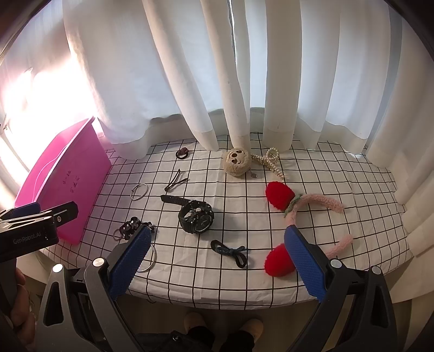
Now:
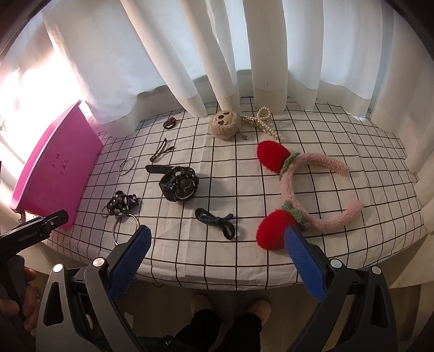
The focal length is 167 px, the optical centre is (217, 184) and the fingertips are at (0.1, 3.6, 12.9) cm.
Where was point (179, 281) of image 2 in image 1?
[195, 303]
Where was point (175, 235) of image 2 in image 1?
[192, 262]
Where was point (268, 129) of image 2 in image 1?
[275, 169]
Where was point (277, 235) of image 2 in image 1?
[282, 264]
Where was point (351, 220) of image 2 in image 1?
[342, 251]
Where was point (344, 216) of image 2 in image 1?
[337, 248]
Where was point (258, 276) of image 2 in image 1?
[264, 298]
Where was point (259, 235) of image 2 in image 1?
[266, 264]
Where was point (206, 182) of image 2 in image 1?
[219, 217]
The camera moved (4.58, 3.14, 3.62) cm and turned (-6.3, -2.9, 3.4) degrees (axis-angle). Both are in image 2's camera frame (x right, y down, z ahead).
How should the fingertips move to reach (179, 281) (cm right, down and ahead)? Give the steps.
Same point in image 1: (195, 303)
Lens distortion: significant, but it mostly cancels in the depth
Corrected for the turn = (195, 303) rotated by (6.3, 2.9, -3.4) degrees = (211, 278)
Parallax in x = 211 - 179 = 32 px
Pixels from centre = 211 - 217 = -6 px
Depth = (focal length · move right - pixels from centre · move ahead) / parallax = (167 · 4.58 - (-6) · 3.62) / 32 = (764.86 - (-21.72)) / 32 = 786.58 / 32 = 24.6 cm
Right of the camera ≈ -6.5 cm
Down from the camera ≈ 16.7 cm
From the fingertips = (right, down, depth) - fingertips = (-6.5, 16.7, 24.6) - (0.1, 3.6, 12.9) = (-6.6, 13.1, 11.7) cm
Between the fingers? no
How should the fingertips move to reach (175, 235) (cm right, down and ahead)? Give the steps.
Same point in image 1: (192, 262)
Lens distortion: small
Corrected for the turn = (192, 262) rotated by (6.3, 2.9, -3.4) degrees = (205, 241)
Parallax in x = 205 - 175 = 30 px
Pixels from centre = 205 - 217 = -12 px
Depth = (focal length · move right - pixels from centre · move ahead) / parallax = (167 · 4.58 - (-12) · 3.62) / 30 = (764.86 - (-43.44)) / 30 = 808.3 / 30 = 26.9 cm
Right of the camera ≈ -7.2 cm
Down from the camera ≈ 8.6 cm
From the fingertips = (right, down, depth) - fingertips = (-7.2, 8.6, 26.9) - (0.1, 3.6, 12.9) = (-7.3, 5.0, 14.0) cm
Between the fingers? no
